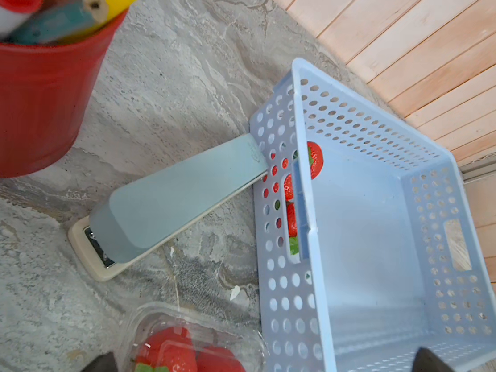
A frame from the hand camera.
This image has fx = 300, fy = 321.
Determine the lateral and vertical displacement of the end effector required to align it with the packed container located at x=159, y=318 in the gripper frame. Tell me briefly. The gripper should go 2.8 inches left and 3.0 inches down.
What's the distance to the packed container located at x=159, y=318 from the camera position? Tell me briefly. Depth: 8.1 inches.
